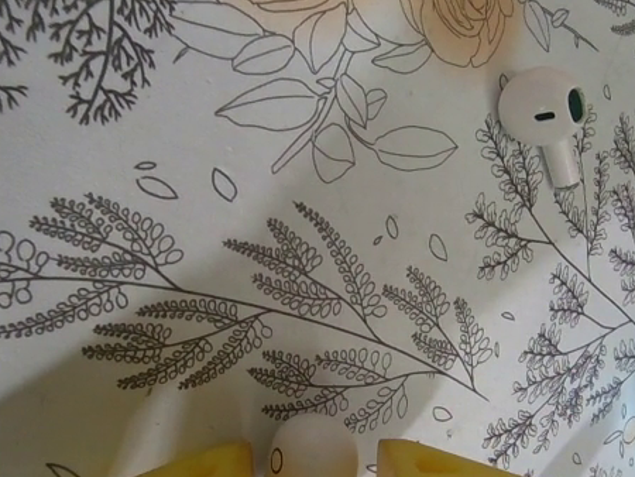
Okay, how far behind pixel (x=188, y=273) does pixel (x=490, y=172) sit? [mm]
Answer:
33mm
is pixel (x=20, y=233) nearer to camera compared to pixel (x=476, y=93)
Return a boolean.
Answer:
true
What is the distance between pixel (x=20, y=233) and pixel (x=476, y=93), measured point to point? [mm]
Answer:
86mm
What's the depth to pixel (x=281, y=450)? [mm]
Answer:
88mm
